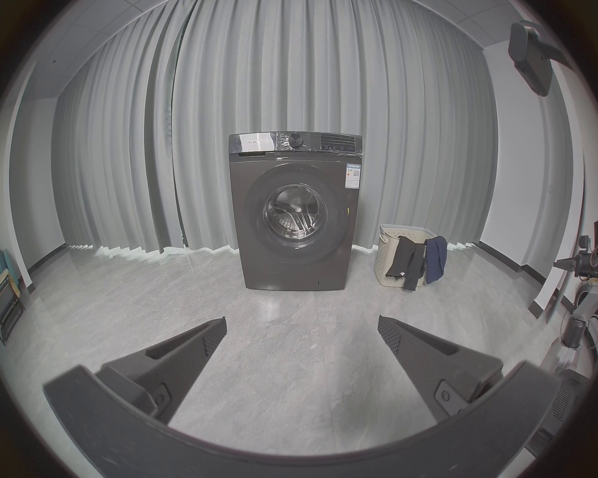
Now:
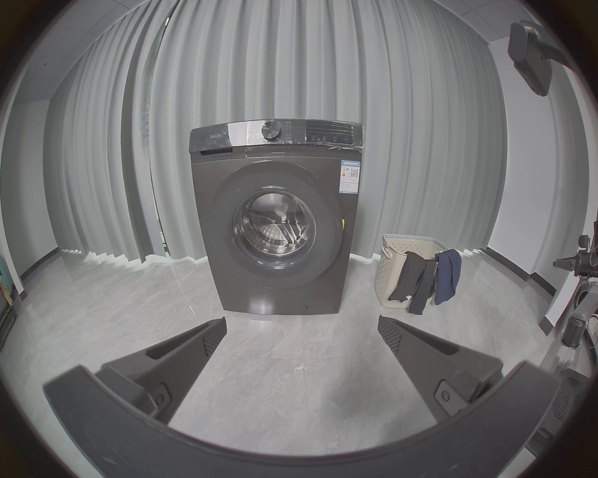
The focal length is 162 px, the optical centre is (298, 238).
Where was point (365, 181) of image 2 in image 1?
[365, 179]
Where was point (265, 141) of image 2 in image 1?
[291, 148]
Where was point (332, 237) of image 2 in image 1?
[340, 221]
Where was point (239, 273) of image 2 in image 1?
[265, 252]
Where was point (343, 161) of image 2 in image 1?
[348, 165]
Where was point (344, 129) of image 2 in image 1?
[348, 141]
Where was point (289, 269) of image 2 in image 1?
[303, 250]
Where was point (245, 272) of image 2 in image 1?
[270, 251]
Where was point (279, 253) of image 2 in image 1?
[295, 237]
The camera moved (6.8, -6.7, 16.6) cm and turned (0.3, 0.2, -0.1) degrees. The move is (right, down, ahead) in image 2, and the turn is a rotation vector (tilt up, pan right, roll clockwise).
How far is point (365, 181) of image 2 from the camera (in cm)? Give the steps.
Match in image 1: (365, 179)
Lens distortion: small
Without the rotation = (365, 179) rotated by (-0.3, -0.2, 0.1) degrees = (364, 180)
Disparity in x = 364 - 365 = -1 px, too small to triangulate
Depth by eye ≈ 108.4 cm
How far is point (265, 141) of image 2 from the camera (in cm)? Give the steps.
Match in image 1: (291, 148)
Lens distortion: too large to triangulate
Depth by eye ≈ 44.5 cm
